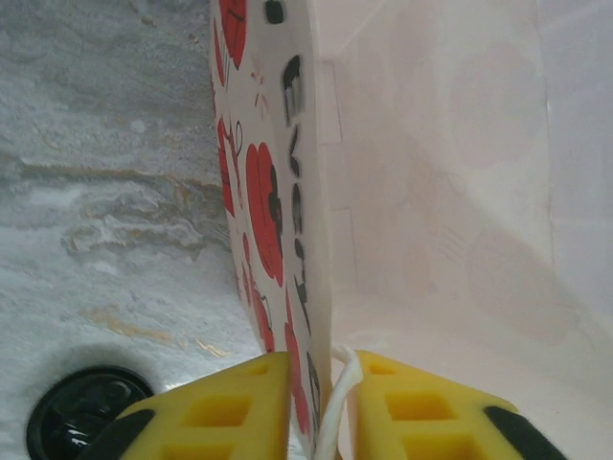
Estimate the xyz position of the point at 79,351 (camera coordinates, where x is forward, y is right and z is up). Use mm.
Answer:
(297, -185, -96)

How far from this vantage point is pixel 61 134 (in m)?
0.283

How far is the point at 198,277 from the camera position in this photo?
0.321 meters

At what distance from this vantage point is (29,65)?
27.4 cm

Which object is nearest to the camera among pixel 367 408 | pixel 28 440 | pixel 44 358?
pixel 367 408

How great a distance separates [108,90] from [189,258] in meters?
0.146

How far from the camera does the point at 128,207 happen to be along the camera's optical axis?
0.301 m

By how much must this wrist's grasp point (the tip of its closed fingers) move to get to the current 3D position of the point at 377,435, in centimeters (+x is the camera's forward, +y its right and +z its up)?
(-3.7, 0.9, 0.4)

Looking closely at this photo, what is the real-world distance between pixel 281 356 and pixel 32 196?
0.287 meters

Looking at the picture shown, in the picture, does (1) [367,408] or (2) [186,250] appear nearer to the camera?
(1) [367,408]

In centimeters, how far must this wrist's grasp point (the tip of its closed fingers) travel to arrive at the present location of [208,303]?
25.0

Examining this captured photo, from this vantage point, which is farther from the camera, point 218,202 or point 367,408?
point 218,202

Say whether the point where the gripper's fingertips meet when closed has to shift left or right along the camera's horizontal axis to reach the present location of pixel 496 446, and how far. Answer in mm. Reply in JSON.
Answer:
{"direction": "right", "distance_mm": 25}

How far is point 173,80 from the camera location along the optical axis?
0.997 ft

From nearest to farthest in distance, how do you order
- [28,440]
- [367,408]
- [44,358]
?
1. [367,408]
2. [28,440]
3. [44,358]

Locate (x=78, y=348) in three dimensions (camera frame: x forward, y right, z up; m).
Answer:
(0.297, -0.186, -0.094)

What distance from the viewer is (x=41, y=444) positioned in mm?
273

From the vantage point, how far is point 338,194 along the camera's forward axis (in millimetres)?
352

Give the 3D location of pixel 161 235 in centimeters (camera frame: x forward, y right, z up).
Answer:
(31.0, -12.4, -0.4)

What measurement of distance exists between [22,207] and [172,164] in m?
0.113

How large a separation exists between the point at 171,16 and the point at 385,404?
0.334 metres

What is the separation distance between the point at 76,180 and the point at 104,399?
0.175 metres

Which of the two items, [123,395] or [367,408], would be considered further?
[123,395]

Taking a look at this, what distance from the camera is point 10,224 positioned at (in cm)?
27.7

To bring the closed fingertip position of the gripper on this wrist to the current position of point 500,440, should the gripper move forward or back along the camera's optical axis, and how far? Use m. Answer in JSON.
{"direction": "back", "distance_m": 0.039}

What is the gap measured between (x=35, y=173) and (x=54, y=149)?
0.023 meters

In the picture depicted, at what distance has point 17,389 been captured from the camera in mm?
286
